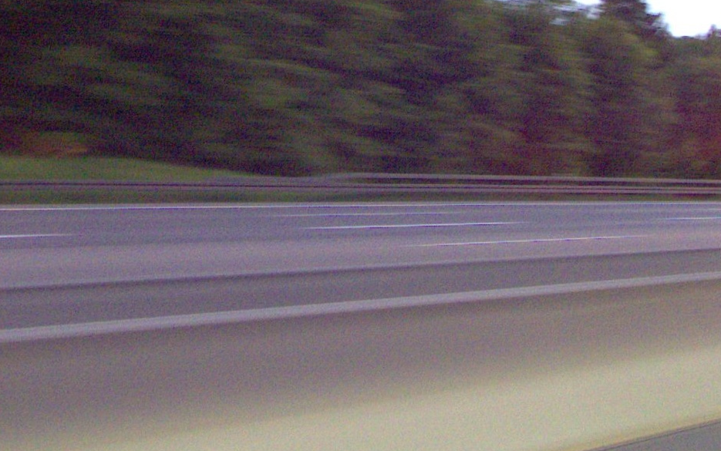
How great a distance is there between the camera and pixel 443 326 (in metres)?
3.75

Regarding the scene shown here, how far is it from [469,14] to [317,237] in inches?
1218

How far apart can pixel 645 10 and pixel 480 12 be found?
3124 centimetres

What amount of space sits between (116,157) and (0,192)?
34.2ft

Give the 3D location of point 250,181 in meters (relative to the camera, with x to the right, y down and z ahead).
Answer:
(-4.66, -1.81, 32.31)

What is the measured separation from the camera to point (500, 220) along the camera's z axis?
21.3m

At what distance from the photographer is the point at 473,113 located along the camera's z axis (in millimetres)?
45333

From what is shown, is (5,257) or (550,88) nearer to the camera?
(5,257)

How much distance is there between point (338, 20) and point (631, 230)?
2780 centimetres

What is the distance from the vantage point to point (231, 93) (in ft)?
114

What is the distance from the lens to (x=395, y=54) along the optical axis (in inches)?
1683

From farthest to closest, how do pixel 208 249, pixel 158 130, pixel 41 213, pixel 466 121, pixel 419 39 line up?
pixel 419 39 > pixel 466 121 > pixel 158 130 > pixel 41 213 > pixel 208 249

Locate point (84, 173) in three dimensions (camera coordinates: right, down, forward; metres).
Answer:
(-10.37, -1.90, 28.78)

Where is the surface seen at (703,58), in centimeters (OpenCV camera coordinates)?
(2839, -1326, 6120)

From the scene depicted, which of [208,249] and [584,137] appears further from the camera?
[584,137]

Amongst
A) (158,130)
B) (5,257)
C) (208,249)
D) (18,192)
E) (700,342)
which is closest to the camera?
(700,342)

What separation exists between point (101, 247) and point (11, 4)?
23.4 metres

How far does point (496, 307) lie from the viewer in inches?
156

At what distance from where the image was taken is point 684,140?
203 ft

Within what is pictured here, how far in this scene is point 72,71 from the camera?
32.5m

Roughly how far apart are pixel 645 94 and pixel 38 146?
39492 millimetres

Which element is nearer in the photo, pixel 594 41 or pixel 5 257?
pixel 5 257

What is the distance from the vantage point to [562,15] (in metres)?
49.6
